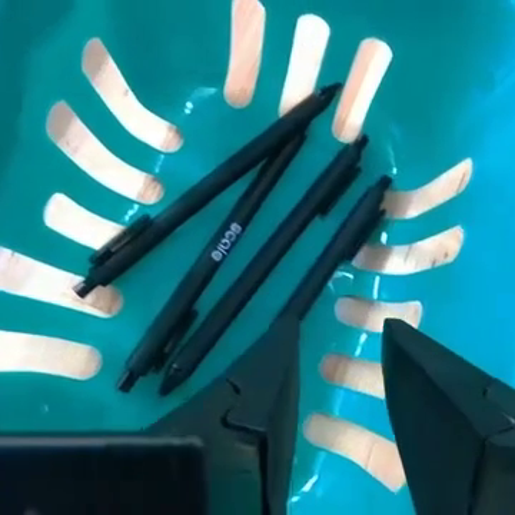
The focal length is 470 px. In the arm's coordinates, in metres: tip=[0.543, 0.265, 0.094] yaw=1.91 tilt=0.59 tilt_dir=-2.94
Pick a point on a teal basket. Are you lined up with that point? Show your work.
Teal basket: at (488, 87)
Going straight down, the gripper lands at: (309, 357)
Gap right in the picture ≈ 0.051 m
Gap up in the picture ≈ 0.083 m
Picture right, in the arm's axes = (cos(yaw), sin(yaw)) = (cos(1.91), sin(1.91)) = (-0.333, 0.943)
Picture up, in the arm's axes = (-sin(yaw), cos(yaw)) = (-0.943, -0.333)
Move = gap right · picture right + gap up · picture up = 0.051 · (-0.333, 0.943) + 0.083 · (-0.943, -0.333) = (-0.095, 0.020) m
New position = tip + move = (0.543, 0.265) + (-0.095, 0.020) = (0.448, 0.285) m
Length of the move = √((-0.095)² + 0.020²) = 0.097 m
Lined up (within 0.02 m)? 0.097 ≥ 0.02, so no
